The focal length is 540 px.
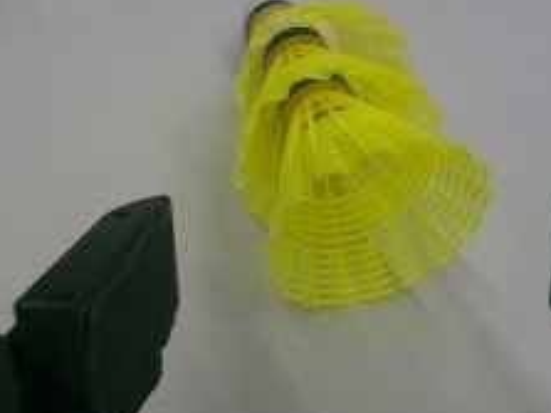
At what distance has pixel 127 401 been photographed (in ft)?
0.25

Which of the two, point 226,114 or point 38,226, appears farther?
point 226,114

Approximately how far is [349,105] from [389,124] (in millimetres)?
13

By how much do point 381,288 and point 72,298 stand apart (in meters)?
0.12

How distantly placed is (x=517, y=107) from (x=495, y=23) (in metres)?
0.07

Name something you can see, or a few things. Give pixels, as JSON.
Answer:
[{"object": "nested shuttlecocks", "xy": [352, 171]}]

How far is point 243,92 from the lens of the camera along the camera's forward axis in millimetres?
182

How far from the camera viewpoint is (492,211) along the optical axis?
0.650 ft

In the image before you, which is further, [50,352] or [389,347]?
[389,347]

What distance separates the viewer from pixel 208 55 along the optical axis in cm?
22.6

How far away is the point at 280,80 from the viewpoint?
163mm

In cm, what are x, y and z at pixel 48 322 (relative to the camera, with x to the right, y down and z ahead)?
(-2.6, 1.4, 6.5)

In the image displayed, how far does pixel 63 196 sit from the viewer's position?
17.3 centimetres

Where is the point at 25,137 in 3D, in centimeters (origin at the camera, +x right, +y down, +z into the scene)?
(-8.3, -2.3, 18.6)

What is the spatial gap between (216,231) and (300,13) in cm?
8.3

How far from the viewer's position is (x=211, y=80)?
0.22m

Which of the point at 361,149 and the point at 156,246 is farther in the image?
the point at 361,149

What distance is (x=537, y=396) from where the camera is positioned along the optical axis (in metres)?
0.15
